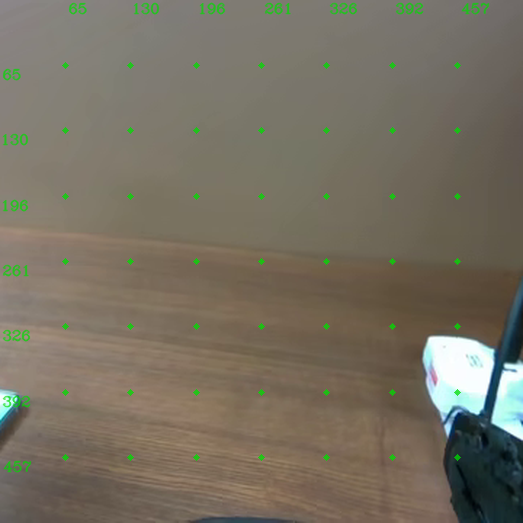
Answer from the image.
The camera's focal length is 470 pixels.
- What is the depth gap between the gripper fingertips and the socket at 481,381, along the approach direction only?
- 18.7 cm.
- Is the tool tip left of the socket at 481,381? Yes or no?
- Yes.
